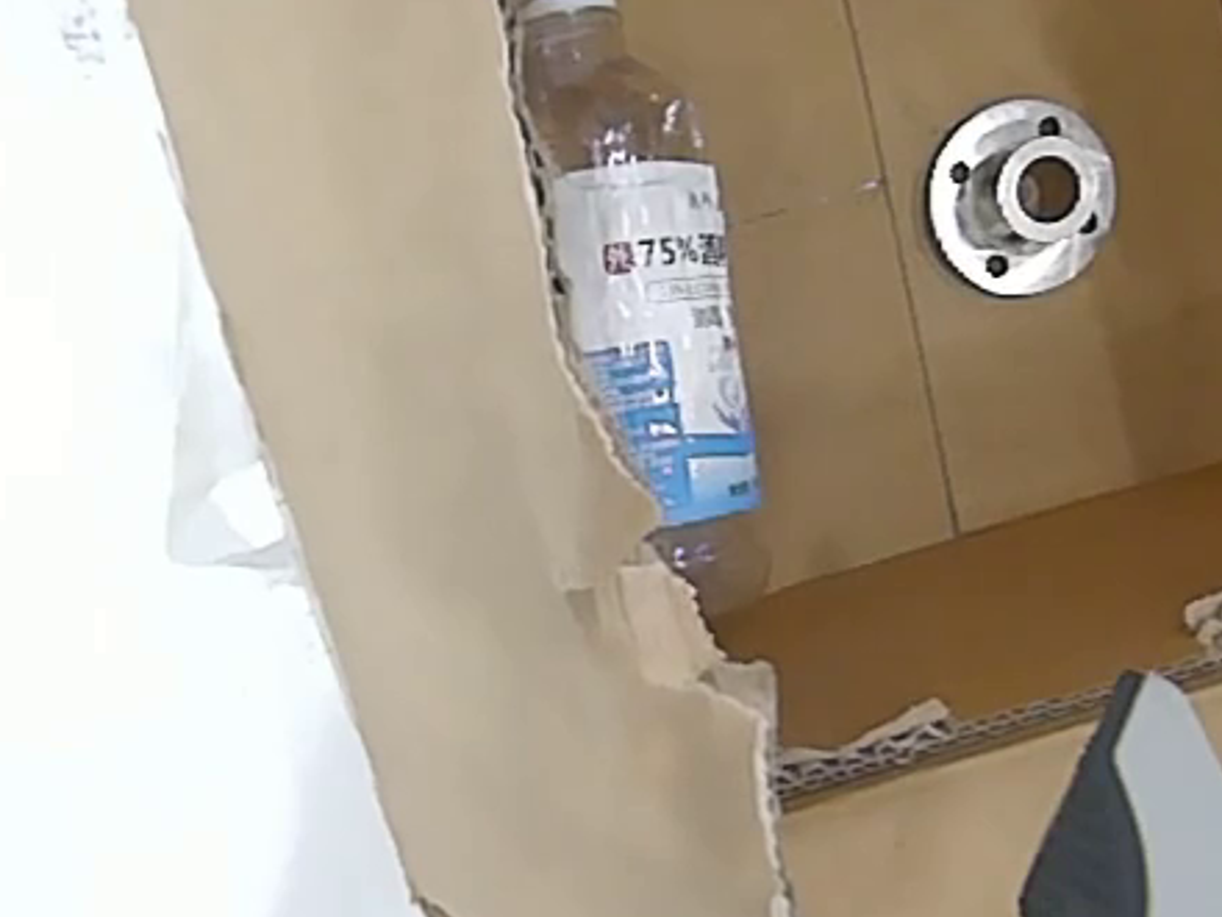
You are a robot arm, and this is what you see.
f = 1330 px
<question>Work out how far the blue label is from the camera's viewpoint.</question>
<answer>Around 33.5 cm.</answer>
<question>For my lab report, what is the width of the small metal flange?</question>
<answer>Somewhere near 5.7 cm.</answer>
